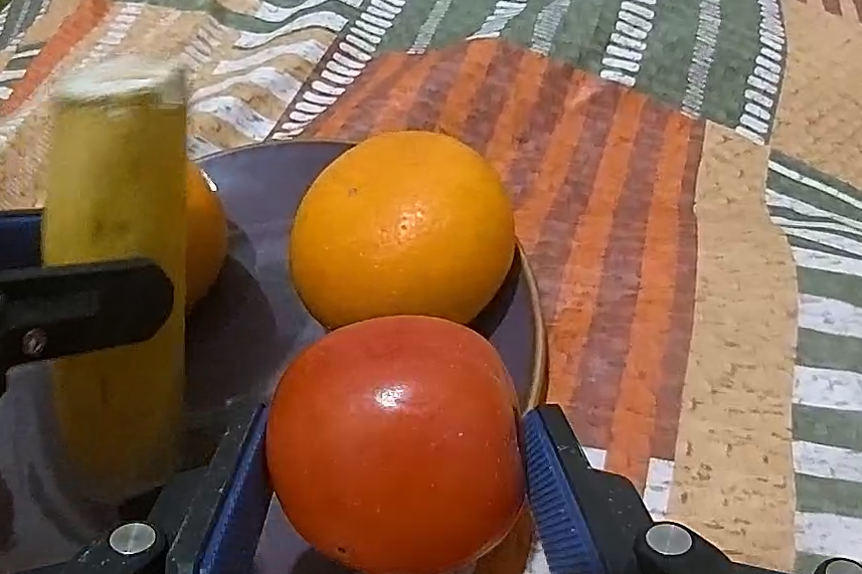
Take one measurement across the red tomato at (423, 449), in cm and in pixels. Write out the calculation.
Physical size ≈ 4.2 cm
Endpoints: (266, 457), (521, 445)
Size in pixels = √((521 − 266)² + (457 − 445)²) = 255 px
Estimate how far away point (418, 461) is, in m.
0.088
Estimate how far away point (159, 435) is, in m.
0.148
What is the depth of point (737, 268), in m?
0.173
